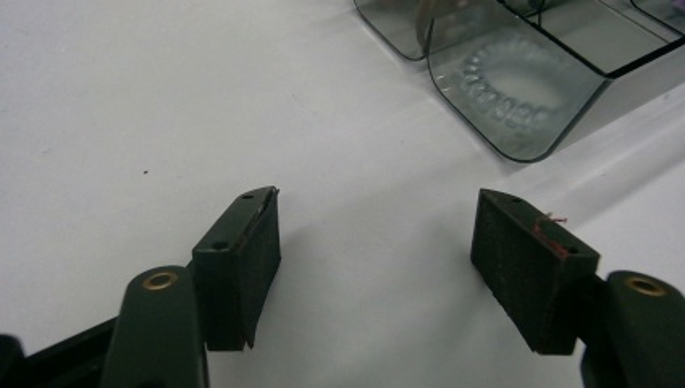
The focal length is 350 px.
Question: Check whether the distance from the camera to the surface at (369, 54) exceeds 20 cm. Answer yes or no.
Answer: No.

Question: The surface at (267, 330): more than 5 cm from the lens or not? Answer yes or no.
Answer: Yes.

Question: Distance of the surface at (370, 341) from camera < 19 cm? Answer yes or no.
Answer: Yes.

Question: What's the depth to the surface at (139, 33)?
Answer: 16.1 cm.

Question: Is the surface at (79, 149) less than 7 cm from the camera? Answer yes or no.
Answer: No.

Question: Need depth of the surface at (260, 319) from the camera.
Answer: 9.8 cm.

